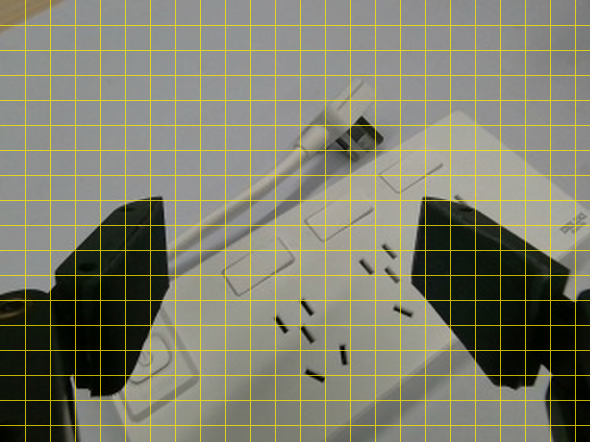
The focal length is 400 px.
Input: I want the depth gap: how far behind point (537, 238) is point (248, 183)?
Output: 4.3 cm
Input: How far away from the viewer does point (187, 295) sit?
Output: 16.7 cm
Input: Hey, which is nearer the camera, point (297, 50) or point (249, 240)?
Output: point (249, 240)
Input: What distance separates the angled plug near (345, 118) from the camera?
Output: 20.4 cm
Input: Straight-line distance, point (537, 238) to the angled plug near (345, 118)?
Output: 10.2 cm
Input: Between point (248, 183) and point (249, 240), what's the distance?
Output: 5.3 cm
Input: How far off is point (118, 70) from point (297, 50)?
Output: 12.4 cm
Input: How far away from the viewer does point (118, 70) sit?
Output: 26.7 cm
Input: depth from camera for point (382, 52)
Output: 27.3 cm
